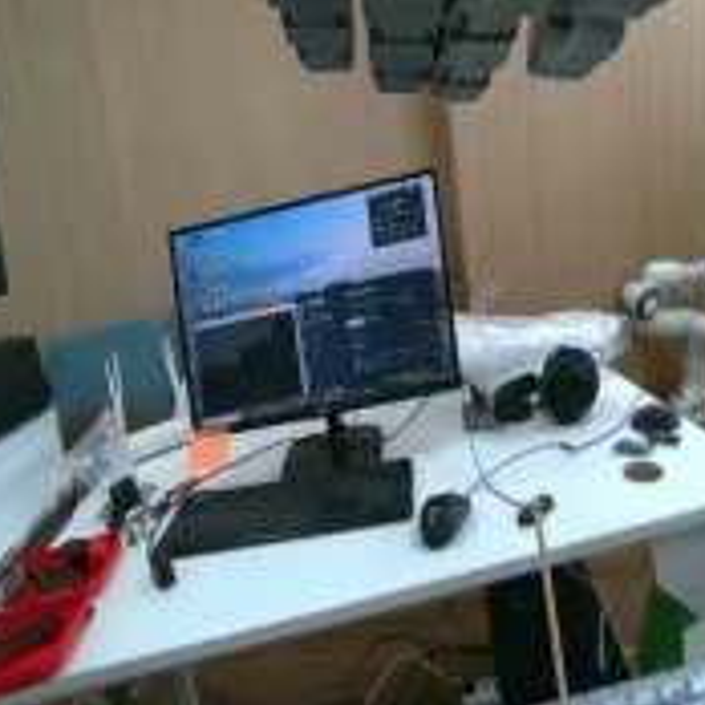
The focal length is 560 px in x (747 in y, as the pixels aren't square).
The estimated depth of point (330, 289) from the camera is 41.9 inches.
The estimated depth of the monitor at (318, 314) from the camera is 42.1 inches.
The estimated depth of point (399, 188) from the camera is 40.8 inches.
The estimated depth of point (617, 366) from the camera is 105.2 inches.
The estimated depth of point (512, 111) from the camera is 94.4 inches.
